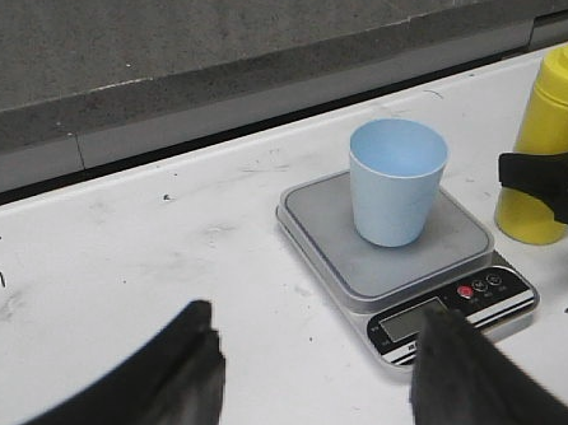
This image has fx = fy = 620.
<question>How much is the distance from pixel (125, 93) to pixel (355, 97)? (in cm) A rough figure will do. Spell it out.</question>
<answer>twenty-eight centimetres</answer>
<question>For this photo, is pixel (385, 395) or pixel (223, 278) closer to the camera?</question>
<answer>pixel (385, 395)</answer>
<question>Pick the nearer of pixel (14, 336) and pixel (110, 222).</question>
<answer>pixel (14, 336)</answer>
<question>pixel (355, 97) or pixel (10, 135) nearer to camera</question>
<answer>pixel (10, 135)</answer>
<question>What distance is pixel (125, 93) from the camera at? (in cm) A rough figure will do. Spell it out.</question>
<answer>fifty-nine centimetres</answer>
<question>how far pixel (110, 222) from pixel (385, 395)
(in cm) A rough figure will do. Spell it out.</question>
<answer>thirty centimetres</answer>
